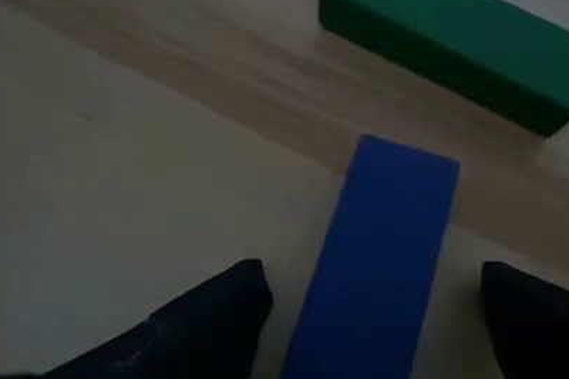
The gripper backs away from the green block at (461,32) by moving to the left.
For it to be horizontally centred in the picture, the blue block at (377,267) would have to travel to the left.
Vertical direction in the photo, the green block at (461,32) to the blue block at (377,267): down.
